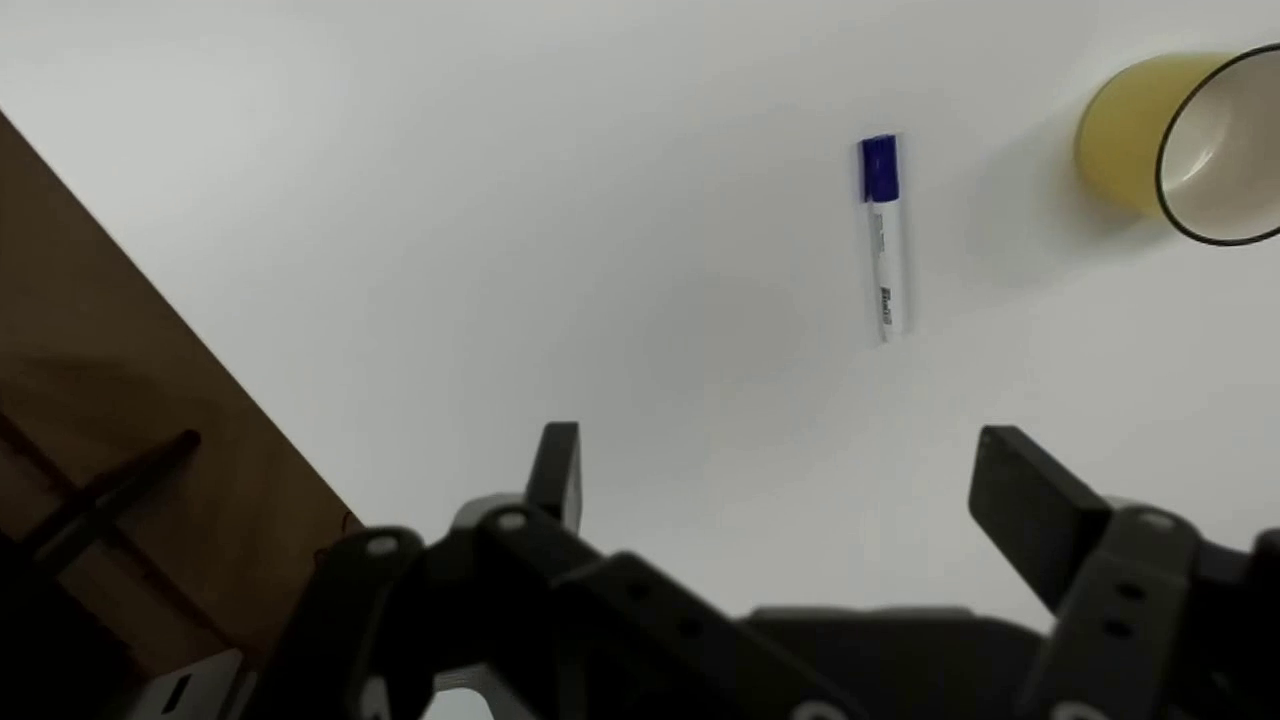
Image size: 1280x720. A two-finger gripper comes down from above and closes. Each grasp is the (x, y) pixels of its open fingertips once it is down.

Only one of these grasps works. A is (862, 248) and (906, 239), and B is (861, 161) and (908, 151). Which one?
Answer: A

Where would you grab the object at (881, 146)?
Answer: [[856, 250], [912, 238]]

